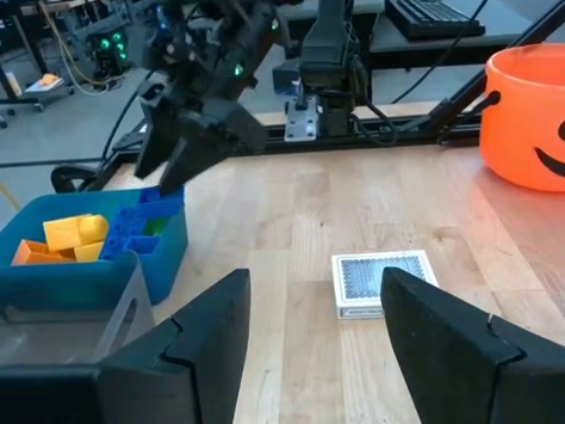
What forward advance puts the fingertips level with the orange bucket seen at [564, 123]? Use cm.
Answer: 30.4 cm
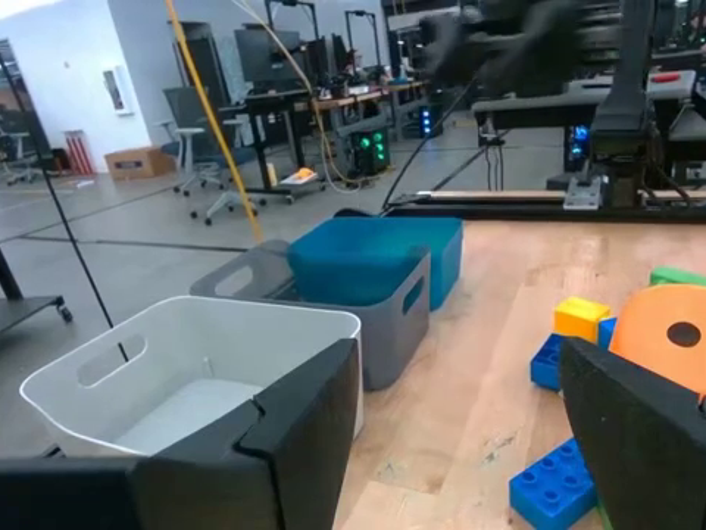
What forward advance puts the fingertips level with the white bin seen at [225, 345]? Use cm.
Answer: 26.1 cm
